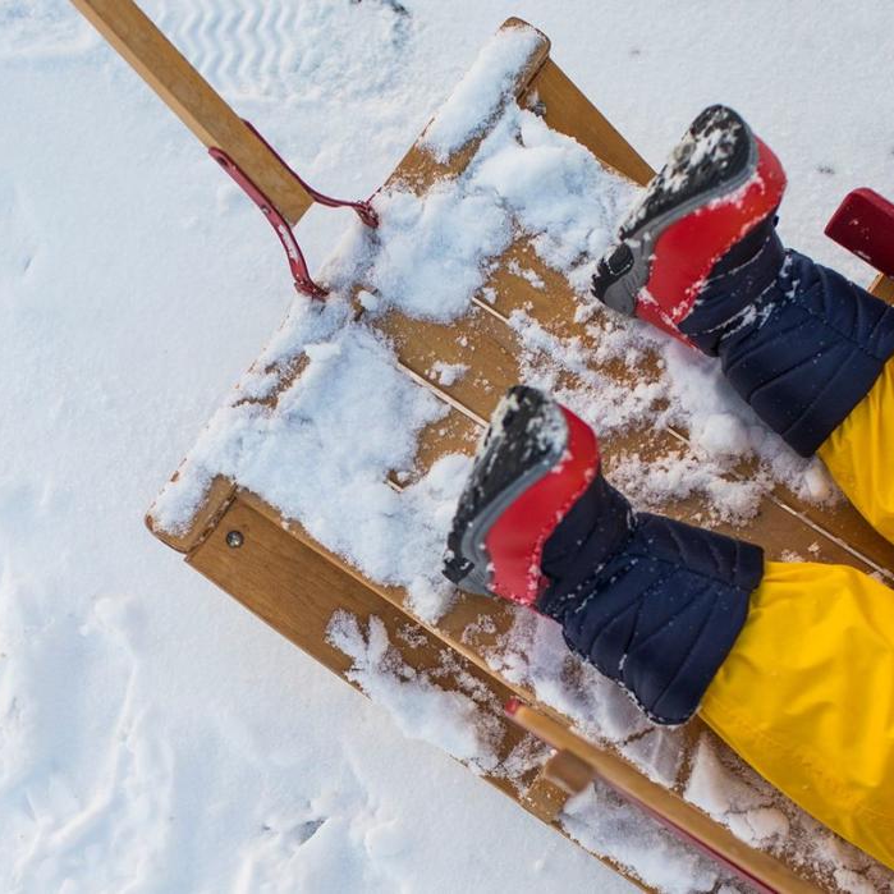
For this photo, is the navy snow boot at pixel <750, 288> or the surface at <588, 58> closer to the camera?
navy snow boot at pixel <750, 288>
Does the boot sole at pixel <503, 480> lie farther from the camera than the surface at <374, 444>?
No
Range to the surface at <739, 10>? Answer in mm.
1387
Say the depth of the surface at <41, 338>. Answer in mm.
1314
Straight-line distance, the boot sole at pixel <503, 480> to the navy snow boot at pixel <750, 288>? Answer in mm.
225
